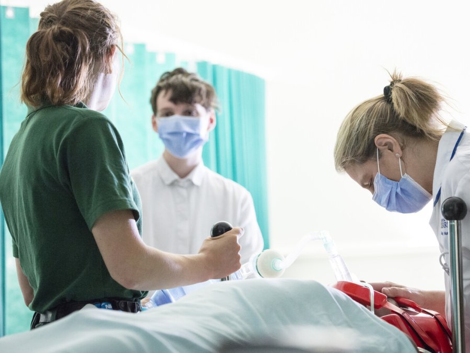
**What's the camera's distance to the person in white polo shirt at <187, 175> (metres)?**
3.00 m

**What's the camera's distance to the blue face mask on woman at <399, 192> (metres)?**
1.92 m

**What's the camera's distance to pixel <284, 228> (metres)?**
3.80 m

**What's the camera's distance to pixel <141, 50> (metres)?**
3.12 m

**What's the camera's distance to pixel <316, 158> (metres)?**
3.76 m

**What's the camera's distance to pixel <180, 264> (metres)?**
1.52 m

